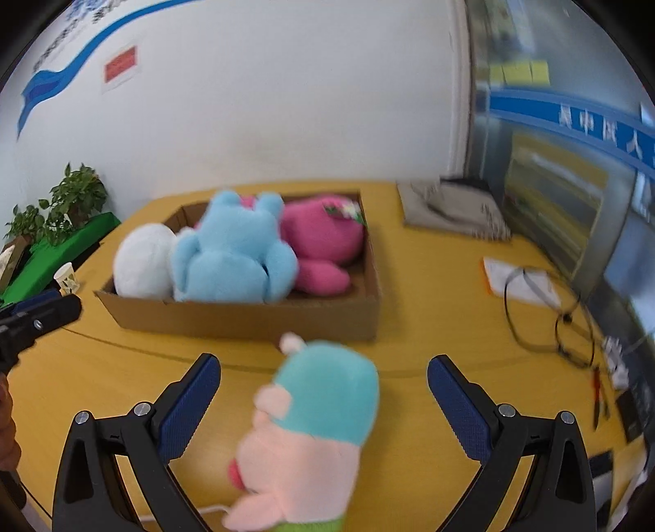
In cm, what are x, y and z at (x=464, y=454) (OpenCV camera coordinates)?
(14.4, 17.5, 18.1)

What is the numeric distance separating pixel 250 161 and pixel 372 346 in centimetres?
81.0

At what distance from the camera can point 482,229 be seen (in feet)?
1.66

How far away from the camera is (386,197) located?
70.5 centimetres

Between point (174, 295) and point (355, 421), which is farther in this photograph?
point (174, 295)

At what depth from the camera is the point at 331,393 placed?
0.17 meters

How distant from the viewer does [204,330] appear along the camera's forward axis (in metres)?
0.29

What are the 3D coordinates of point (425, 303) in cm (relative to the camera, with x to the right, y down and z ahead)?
(15.5, 3.1, 35.7)

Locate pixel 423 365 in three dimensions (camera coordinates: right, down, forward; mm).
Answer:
(120, 100, 275)

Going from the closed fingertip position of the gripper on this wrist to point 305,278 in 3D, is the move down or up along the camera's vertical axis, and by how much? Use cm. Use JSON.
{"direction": "up", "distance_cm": 4.2}

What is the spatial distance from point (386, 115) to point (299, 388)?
2.823 feet

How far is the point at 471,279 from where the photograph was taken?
0.40 metres

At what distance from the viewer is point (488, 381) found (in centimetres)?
24.3

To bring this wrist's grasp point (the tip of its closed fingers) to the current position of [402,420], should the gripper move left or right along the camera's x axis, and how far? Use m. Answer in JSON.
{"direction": "right", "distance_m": 0.081}

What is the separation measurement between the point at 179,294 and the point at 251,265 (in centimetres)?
11.8

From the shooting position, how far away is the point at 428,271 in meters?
0.42

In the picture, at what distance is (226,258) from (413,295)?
0.27 m

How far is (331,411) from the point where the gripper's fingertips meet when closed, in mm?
62

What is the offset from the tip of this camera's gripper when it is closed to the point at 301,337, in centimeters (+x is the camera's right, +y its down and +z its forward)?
(-2.5, 2.5, 14.8)

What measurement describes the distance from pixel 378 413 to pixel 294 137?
0.84 metres

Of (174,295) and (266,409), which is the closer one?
(266,409)

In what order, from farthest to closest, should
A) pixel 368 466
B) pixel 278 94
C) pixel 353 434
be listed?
1. pixel 278 94
2. pixel 368 466
3. pixel 353 434

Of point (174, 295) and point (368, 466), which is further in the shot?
point (174, 295)

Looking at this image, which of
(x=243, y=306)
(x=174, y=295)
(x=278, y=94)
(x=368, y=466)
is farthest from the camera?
(x=278, y=94)

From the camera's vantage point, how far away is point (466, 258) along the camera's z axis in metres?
0.45

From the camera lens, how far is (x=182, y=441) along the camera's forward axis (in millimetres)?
64

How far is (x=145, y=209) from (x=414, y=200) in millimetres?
1003
